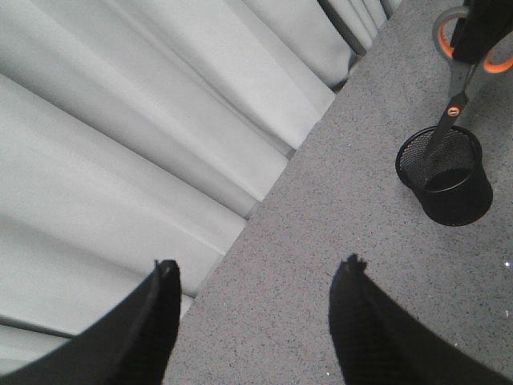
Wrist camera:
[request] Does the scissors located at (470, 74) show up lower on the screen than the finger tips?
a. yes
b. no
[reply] b. no
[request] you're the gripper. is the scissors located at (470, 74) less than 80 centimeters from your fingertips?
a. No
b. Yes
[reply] b. Yes
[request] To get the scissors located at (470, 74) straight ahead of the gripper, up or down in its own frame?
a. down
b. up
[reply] b. up
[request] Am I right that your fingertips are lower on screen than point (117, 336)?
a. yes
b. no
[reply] b. no
